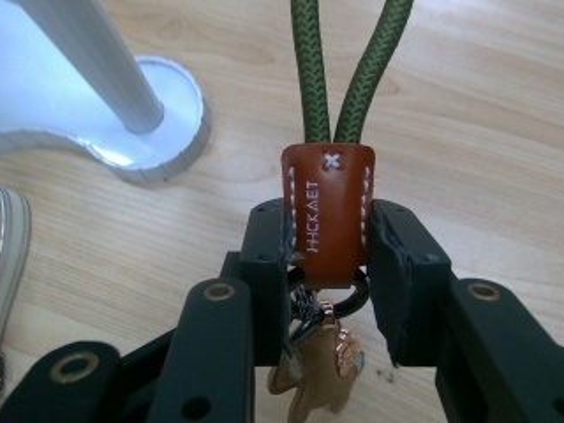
Between point (550, 155) and point (318, 219), the object deeper in the scene is point (550, 155).
Between point (274, 332) and point (453, 249), the object deeper in the scene is point (453, 249).
Between point (482, 305) and point (254, 178), the object deeper in the scene is point (254, 178).
The distance between the lens and point (300, 207) is 9.1 cm.
